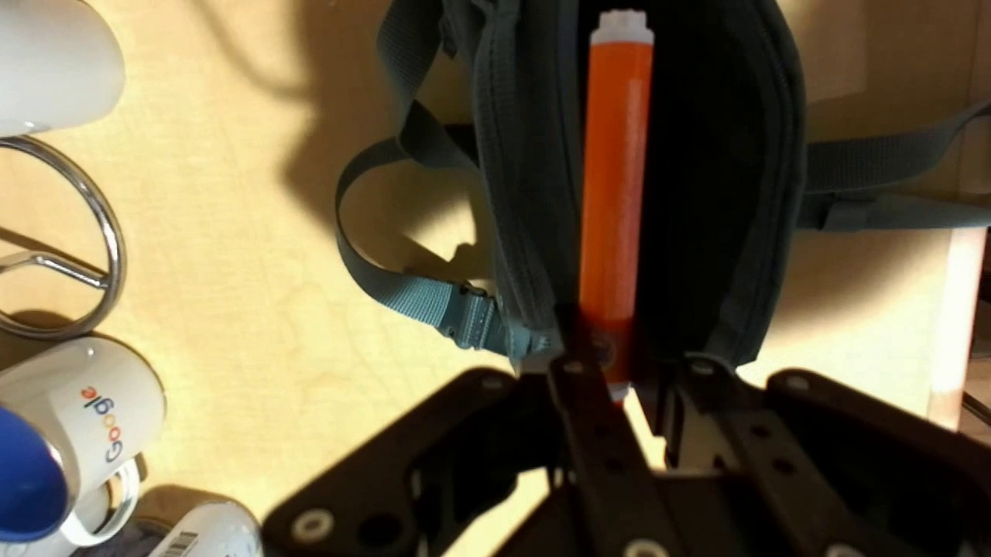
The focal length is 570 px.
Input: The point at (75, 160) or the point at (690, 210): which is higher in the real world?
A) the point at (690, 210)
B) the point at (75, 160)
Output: A
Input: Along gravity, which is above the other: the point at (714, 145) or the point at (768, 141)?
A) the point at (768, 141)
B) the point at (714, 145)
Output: A
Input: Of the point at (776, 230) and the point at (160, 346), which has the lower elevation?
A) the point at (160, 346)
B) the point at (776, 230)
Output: A
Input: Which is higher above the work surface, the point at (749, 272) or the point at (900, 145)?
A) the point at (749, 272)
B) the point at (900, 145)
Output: A
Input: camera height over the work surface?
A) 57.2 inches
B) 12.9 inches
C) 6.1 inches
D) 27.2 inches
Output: B
